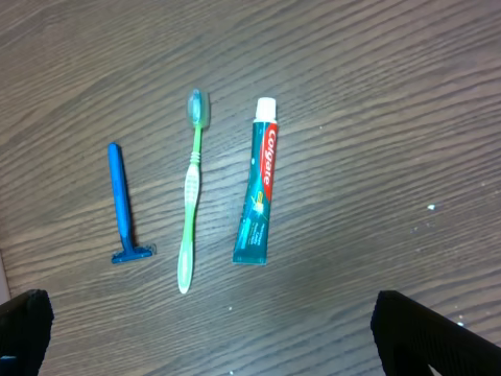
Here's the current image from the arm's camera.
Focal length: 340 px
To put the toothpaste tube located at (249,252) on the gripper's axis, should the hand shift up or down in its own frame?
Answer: To aim directly at the toothpaste tube located at (249,252), the end effector must shift, in its own frame, down.
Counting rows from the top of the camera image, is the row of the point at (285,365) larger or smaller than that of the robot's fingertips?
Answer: The row number is larger for the point at (285,365).
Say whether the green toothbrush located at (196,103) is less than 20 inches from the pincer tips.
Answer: yes
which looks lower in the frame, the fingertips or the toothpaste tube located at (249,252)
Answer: The fingertips are lower in the frame.
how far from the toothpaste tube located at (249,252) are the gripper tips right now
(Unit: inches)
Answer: The toothpaste tube sits 8.1 inches from the gripper's fingertips.
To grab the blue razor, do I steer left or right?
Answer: Relative to the end effector, the blue razor falls on the left.
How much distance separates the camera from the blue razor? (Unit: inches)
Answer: The blue razor appears at a camera distance of 12.5 inches.
